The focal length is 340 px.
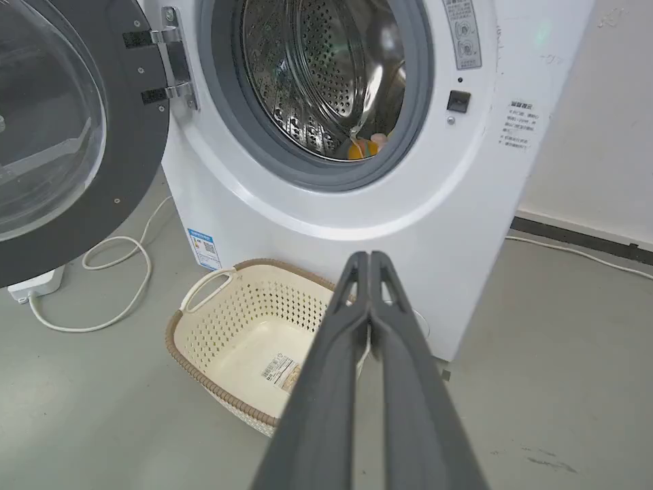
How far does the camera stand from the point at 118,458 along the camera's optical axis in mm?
542

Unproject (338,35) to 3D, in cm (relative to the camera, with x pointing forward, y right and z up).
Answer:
(75.0, 2.7, 47.8)

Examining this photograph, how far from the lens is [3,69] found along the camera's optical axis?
0.347 m

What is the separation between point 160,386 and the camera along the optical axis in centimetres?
63.3

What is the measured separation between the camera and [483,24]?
30.4 centimetres

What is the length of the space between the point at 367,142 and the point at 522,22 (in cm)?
43.3

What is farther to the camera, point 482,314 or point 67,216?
point 482,314

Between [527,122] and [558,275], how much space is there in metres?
0.662

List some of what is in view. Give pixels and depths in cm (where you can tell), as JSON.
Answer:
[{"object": "white cable", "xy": [147, 266]}, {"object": "door", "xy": [29, 136], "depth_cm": 38.8}]

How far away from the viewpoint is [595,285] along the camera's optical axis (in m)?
0.773

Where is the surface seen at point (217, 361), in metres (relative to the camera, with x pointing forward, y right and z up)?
(0.648, -0.204, -0.218)

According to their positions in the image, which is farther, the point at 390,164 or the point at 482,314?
the point at 482,314

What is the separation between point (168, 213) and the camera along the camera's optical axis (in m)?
1.067

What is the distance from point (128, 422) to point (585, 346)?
888 mm

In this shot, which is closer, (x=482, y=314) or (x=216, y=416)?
(x=216, y=416)

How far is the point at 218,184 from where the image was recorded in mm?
620

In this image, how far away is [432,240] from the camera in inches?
18.25

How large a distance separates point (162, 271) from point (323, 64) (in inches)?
25.41
